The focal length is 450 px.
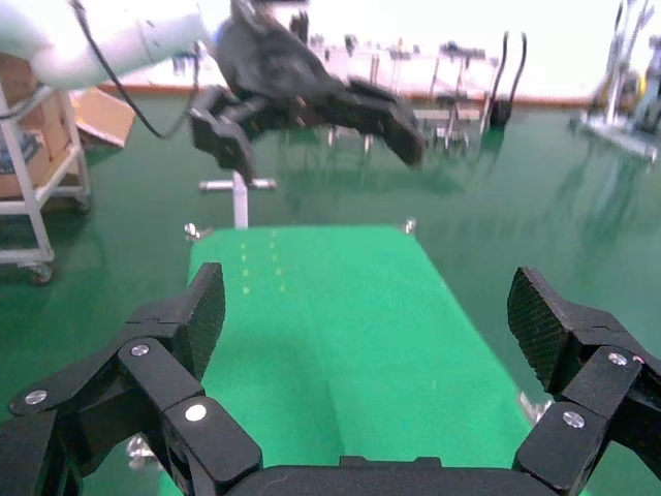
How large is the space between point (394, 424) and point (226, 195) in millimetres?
2467

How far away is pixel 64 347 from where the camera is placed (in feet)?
5.862

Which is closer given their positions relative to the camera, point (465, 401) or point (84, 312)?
point (465, 401)

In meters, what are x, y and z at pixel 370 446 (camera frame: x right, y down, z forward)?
(0.062, 0.311, 0.699)

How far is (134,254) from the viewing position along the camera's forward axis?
92.65 inches

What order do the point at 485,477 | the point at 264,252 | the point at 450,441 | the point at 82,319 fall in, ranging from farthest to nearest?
1. the point at 82,319
2. the point at 264,252
3. the point at 450,441
4. the point at 485,477

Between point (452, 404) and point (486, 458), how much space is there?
0.355ft

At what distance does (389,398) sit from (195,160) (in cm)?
305.5

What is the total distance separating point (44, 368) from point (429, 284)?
1.497 metres

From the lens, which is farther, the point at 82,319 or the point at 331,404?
the point at 82,319

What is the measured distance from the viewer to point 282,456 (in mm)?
687

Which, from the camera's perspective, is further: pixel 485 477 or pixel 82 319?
pixel 82 319

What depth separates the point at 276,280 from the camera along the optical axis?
108.0 centimetres

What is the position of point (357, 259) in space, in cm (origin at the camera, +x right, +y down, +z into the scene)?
(7.0, 3.0, 114.8)

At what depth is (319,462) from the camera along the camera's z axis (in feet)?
2.217

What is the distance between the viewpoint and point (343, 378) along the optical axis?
2.686ft

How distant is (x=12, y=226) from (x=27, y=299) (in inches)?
24.17

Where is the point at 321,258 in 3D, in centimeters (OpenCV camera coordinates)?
(-2.2, 2.8, 115.8)

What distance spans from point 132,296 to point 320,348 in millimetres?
1477

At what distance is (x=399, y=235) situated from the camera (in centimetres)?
124.8

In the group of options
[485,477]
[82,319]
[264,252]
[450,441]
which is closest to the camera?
[485,477]

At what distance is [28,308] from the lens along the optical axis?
1981 millimetres

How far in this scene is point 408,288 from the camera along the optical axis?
1044 millimetres
